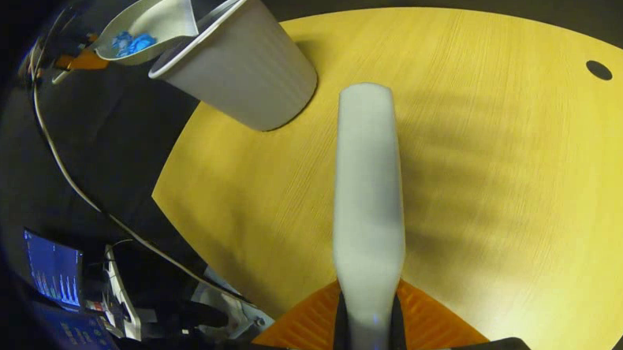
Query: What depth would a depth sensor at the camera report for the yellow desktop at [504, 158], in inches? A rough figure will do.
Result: 8in
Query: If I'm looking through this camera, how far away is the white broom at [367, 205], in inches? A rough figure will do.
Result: 4in
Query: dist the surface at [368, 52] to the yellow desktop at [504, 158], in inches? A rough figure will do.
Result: 10in
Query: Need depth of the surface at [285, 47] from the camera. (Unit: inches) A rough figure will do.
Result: 11in
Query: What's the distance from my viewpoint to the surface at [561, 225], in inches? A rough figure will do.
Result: 6in
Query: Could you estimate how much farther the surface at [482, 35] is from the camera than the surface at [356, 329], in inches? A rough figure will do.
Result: 7in
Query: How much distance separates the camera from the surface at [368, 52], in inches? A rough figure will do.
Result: 13in
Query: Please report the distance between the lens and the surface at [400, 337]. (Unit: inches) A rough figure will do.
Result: 3in
